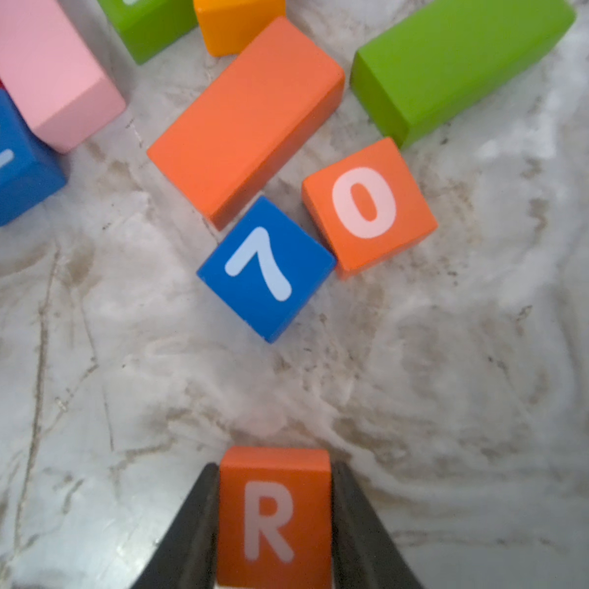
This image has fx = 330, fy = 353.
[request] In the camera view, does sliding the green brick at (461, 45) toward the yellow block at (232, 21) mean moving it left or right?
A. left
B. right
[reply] A
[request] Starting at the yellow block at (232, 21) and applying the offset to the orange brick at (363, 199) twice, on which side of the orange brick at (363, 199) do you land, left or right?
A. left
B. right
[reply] B
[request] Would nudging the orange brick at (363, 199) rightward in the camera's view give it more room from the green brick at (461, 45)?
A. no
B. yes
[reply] A
